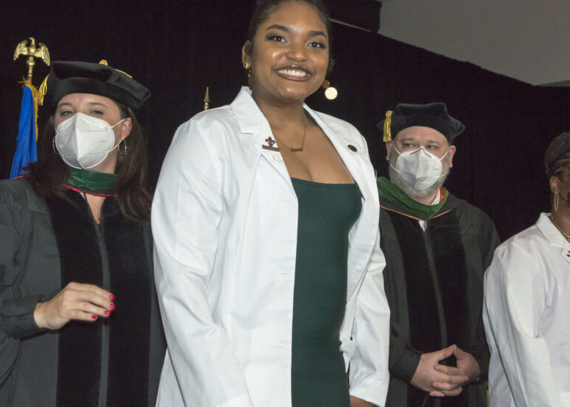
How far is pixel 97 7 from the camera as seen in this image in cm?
424

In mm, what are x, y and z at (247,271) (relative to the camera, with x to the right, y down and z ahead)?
(-79, 146, 1661)

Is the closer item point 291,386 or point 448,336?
point 291,386

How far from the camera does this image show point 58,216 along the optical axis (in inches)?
98.3

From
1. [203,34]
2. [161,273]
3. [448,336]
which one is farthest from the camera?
[203,34]

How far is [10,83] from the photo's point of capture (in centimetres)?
388

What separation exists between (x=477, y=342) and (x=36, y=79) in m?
2.56

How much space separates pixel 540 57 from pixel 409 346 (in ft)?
16.0

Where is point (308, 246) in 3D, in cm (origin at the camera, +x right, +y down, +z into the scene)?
(5, 10, 175)

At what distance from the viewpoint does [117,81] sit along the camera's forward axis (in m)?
2.77

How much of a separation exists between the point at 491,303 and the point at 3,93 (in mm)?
2541

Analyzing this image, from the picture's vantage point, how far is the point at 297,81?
1877mm

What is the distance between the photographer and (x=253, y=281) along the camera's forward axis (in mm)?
1652

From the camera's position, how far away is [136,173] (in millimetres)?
2777

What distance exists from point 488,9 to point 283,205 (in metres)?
6.23

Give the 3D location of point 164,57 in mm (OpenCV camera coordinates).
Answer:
(-702, -852, 4553)

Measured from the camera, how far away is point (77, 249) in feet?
8.11

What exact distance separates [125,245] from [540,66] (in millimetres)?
5511

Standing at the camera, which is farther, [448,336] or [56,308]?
[448,336]

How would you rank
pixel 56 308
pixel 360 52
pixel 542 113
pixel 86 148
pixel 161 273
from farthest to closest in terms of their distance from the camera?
pixel 542 113 > pixel 360 52 > pixel 86 148 > pixel 56 308 > pixel 161 273

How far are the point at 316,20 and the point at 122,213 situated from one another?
3.49 feet

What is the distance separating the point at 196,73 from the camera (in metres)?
4.70

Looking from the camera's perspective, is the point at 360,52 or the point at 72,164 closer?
the point at 72,164
